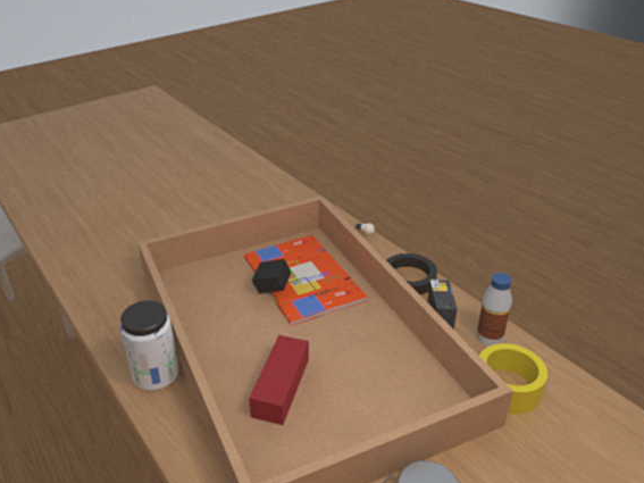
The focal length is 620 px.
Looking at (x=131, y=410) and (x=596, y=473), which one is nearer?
(x=596, y=473)

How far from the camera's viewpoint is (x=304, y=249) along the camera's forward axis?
1.276m

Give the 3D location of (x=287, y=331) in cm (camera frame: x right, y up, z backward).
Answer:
(-6.0, -15.8, -109.1)

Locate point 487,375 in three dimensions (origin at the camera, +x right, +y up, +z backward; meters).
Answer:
(0.238, -0.193, -0.917)

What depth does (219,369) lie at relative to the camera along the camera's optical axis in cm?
101.3

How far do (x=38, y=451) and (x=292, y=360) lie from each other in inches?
49.40

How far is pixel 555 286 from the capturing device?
2.492 m

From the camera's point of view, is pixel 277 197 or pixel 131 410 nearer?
pixel 131 410

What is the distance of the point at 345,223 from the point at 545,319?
1372 mm

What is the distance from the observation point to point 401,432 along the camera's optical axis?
831 mm

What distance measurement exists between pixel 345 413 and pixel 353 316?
0.219 m

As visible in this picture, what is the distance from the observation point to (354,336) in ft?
3.547

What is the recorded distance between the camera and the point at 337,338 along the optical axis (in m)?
1.078

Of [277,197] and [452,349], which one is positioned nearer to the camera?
[452,349]

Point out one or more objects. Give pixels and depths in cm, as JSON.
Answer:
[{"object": "block", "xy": [272, 276], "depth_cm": 112.8}, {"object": "bottle", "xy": [494, 310], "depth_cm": 102.8}]

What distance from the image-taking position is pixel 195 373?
910 mm

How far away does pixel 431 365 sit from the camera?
3.376ft

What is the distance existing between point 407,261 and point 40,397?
1408mm
